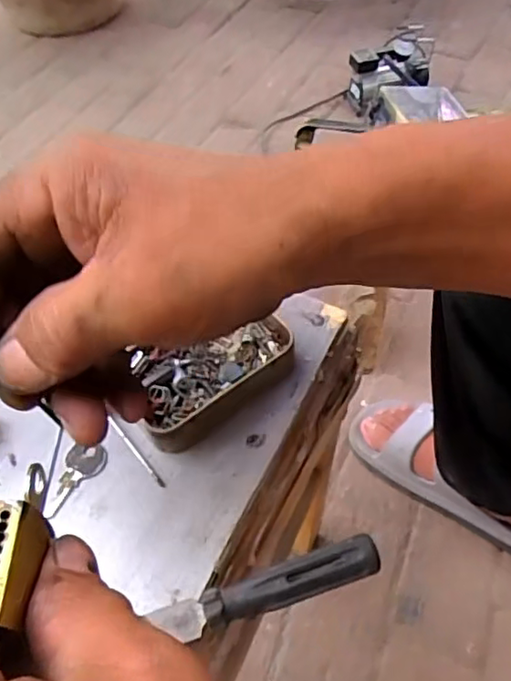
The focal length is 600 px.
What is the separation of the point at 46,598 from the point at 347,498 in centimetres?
63.3

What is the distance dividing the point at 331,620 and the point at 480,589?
0.171m

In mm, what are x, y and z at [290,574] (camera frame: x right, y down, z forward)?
(15, 102, 270)

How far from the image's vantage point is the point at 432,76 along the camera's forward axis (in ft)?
3.970

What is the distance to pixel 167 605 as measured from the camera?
0.274m

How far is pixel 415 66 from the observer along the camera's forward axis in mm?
1154

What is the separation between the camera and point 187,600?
0.272m

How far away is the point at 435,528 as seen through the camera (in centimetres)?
73.3

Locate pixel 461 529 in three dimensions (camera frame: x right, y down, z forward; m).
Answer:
(0.241, 0.221, 0.729)

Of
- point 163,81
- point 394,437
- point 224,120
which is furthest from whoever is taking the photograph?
point 163,81

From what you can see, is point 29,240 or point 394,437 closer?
point 29,240

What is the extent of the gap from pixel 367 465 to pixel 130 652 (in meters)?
0.661

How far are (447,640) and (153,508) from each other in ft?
1.645

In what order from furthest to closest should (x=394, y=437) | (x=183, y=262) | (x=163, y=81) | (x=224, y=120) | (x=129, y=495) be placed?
1. (x=163, y=81)
2. (x=224, y=120)
3. (x=394, y=437)
4. (x=129, y=495)
5. (x=183, y=262)

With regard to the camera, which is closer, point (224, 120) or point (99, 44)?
point (224, 120)

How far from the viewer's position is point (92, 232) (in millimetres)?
185

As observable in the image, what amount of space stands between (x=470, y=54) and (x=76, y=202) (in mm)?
1326

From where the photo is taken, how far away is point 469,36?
128.7 centimetres

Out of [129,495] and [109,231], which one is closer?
[109,231]

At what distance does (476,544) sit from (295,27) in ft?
3.800

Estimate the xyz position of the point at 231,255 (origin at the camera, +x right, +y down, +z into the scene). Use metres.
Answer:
(-0.007, -0.025, 0.175)

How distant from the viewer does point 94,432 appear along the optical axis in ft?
0.682

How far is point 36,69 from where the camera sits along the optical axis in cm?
136.2
